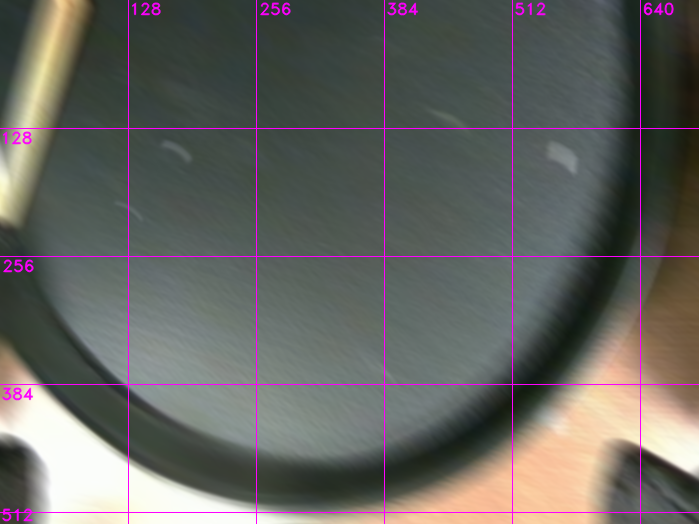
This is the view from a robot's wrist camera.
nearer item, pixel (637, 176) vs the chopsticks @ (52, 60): pixel (637, 176)
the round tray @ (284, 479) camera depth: 0.31m
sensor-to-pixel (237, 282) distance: 0.30m
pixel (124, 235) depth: 0.32m
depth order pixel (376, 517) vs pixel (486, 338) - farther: pixel (376, 517)
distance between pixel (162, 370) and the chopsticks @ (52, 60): 0.17m
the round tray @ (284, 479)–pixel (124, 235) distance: 0.15m
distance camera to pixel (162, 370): 0.33m
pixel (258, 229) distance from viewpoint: 0.29m
